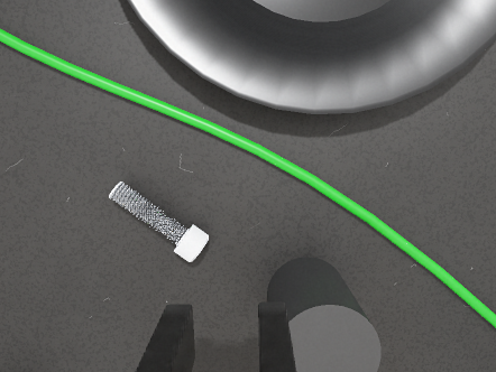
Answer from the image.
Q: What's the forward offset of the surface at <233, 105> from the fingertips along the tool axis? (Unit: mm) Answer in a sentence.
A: Along the tool axis, the surface at <233, 105> sits beyond the tool tip by 125 mm.
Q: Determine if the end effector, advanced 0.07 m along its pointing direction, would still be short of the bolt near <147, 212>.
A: yes
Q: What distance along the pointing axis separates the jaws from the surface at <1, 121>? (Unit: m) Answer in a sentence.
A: The axial distance from the jaws to the surface at <1, 121> is 0.122 m.
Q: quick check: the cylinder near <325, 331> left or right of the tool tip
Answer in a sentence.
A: Compared with the jaws, the cylinder near <325, 331> is off to the right.
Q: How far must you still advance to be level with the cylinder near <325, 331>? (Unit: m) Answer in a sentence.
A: Counting only the direction the gripper points, the cylinder near <325, 331> is ahead of the jaw tips by 0.057 m.
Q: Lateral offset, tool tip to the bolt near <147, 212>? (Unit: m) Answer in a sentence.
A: To be in line with the bolt near <147, 212>, the fingertips should slide 0.050 m left.
